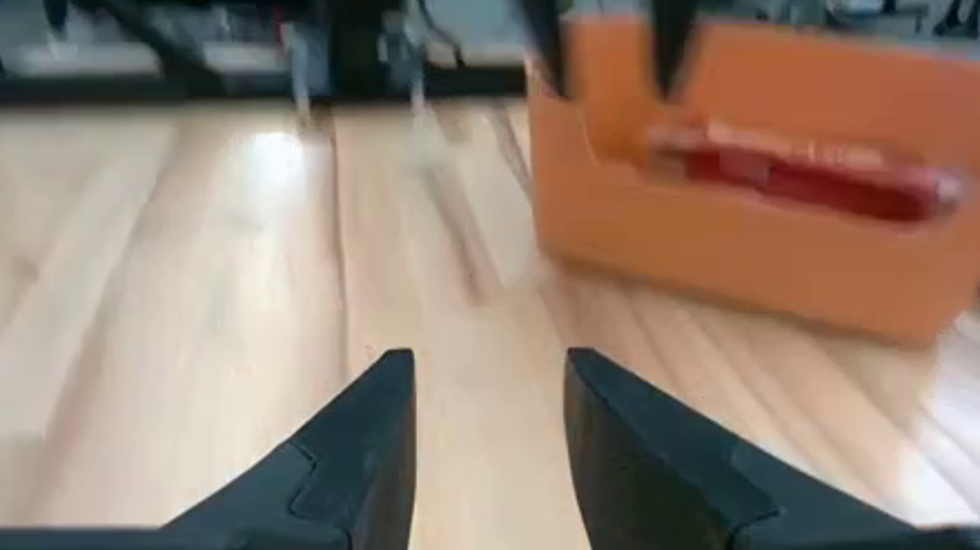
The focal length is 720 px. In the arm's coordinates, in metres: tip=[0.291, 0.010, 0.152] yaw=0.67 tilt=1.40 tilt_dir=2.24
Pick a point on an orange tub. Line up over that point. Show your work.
Orange tub: pixel (858, 272)
Going straight down, the gripper lands: below the image
Gap right in the image ≈ 0.214 m
Gap up in the image ≈ 0.230 m
Image right, in the arm's axes = (cos(yaw), sin(yaw)) = (cos(0.67), sin(0.67)) = (0.784, 0.621)
Image up, in the arm's axes = (-sin(yaw), cos(yaw)) = (-0.621, 0.784)
Move = gap right × image right + gap up × image up = 0.214 × (0.784, 0.621) + 0.230 × (-0.621, 0.784) = (0.025, 0.313) m
Target = tip + move = (0.291, 0.010) + (0.025, 0.313) = (0.316, 0.323) m
Length of the move = √(0.025² + 0.313²) = 0.314 m
Lined up before the move (within 0.02 m)? 0.314 ≥ 0.02, so no
